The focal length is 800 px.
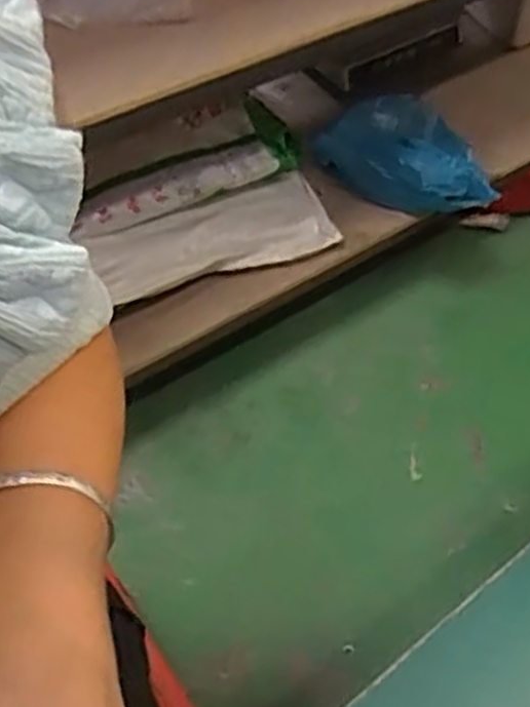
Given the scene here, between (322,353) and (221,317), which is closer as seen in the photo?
(221,317)

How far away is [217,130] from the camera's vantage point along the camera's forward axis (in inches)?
45.67

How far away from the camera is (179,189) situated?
111.3 centimetres

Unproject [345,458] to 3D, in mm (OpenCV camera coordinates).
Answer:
(123, 156, 1190)

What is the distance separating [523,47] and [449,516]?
850 millimetres

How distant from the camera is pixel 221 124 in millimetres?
1163

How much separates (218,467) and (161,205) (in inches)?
14.77

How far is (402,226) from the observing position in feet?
3.90

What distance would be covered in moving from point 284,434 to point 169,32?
590 mm

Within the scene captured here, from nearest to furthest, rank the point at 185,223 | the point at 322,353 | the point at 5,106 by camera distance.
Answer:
the point at 5,106, the point at 185,223, the point at 322,353

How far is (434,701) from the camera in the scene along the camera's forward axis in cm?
34.7

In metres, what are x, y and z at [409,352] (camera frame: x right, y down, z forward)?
(0.238, -0.002, 1.287)

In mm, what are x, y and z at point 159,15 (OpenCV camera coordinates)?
(-108, -355, 855)

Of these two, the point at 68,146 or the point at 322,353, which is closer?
the point at 68,146

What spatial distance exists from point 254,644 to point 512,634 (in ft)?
2.68

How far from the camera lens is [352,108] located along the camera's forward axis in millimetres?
1245

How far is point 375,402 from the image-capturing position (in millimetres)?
1228

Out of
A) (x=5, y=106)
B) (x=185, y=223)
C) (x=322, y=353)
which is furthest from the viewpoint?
(x=322, y=353)

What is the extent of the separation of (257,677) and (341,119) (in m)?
0.84

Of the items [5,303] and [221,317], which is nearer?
[5,303]

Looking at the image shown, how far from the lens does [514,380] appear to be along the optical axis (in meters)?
1.24

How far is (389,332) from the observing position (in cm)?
131.7

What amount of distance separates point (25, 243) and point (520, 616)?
0.27 meters
